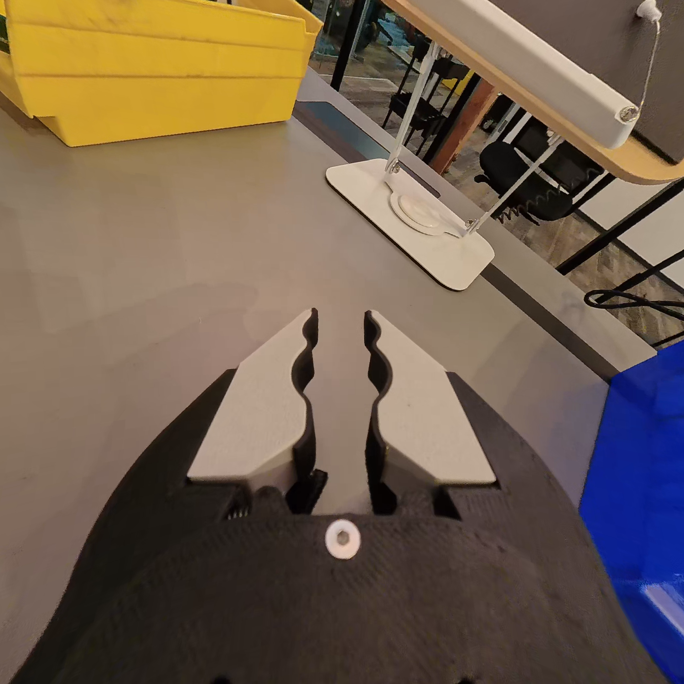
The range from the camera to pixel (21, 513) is 12.1 cm.
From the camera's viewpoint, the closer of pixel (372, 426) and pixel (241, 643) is pixel (241, 643).
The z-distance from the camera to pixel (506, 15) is 21.5 cm.
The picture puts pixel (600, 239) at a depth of 149.6 cm.
